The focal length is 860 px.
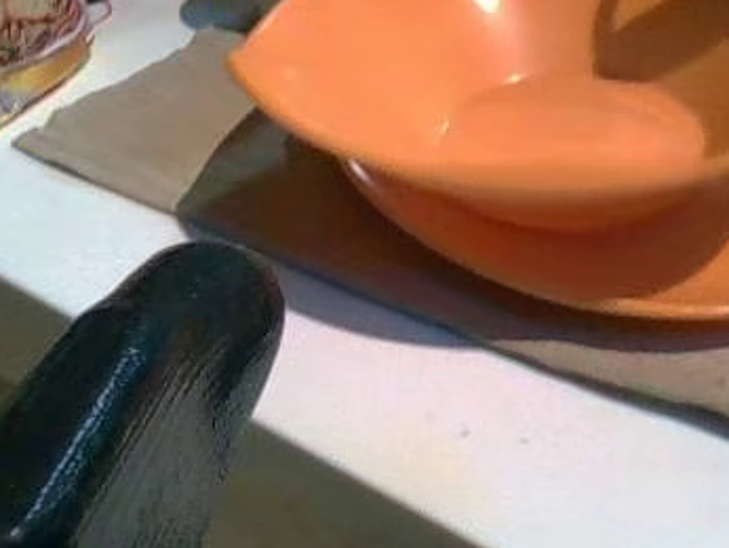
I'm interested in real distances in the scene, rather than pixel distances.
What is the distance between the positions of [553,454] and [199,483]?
13.4cm

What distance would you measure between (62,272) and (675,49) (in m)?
0.22

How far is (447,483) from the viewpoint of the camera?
201mm

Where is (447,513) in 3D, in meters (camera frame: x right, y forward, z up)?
(0.019, 0.195, -0.053)

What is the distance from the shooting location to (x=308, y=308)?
0.827ft

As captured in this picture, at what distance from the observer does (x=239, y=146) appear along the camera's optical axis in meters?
0.32

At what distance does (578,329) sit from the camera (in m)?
0.23

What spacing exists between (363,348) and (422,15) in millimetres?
138

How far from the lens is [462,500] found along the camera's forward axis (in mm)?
197

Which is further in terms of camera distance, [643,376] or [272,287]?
[643,376]

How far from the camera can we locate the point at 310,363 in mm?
236

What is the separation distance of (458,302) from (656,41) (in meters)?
0.13

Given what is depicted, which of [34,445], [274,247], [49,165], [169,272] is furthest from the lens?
[49,165]

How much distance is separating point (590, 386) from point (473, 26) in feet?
0.53

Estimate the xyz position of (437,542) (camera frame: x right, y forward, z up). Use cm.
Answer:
(1.7, 19.6, -6.0)

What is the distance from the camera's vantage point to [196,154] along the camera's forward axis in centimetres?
32.3

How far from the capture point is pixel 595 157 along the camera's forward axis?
0.28 meters

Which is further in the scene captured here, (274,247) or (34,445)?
(274,247)

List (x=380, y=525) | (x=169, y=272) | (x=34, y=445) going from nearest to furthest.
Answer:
(x=34, y=445) < (x=169, y=272) < (x=380, y=525)

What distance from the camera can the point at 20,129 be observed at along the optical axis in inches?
14.05

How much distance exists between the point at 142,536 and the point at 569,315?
0.17 m

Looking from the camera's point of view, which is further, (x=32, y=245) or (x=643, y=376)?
(x=32, y=245)

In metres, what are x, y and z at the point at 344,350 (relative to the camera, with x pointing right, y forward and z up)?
(-0.005, 0.238, -0.021)
